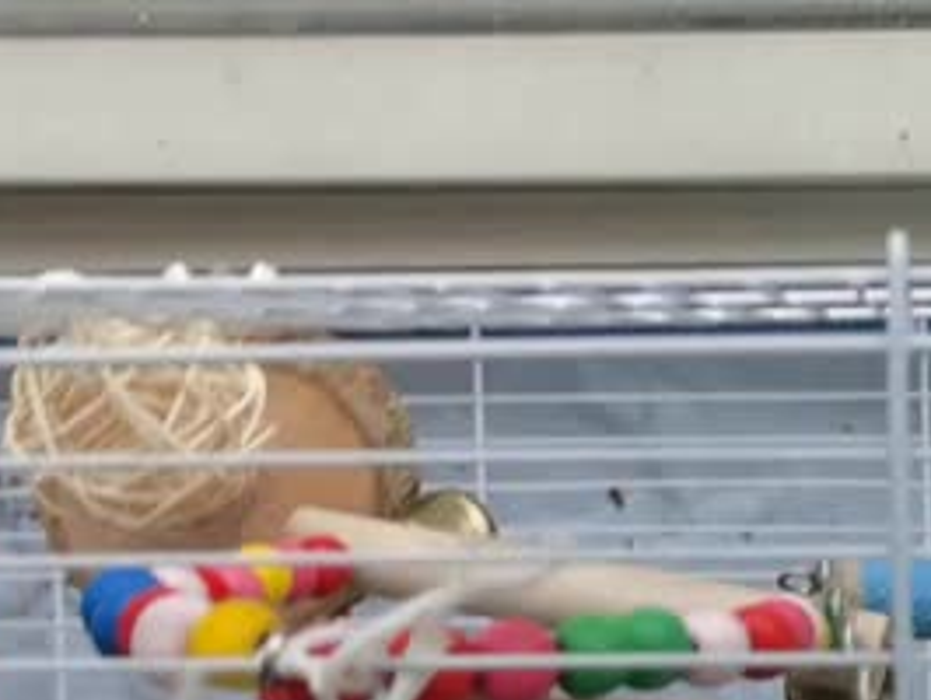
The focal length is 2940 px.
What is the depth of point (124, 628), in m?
0.431
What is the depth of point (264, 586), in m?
0.443
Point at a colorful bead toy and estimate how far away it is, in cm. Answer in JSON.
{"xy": [271, 586], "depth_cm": 44.4}
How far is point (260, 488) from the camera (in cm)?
48.3
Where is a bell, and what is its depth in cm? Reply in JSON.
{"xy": [841, 684], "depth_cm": 50.2}
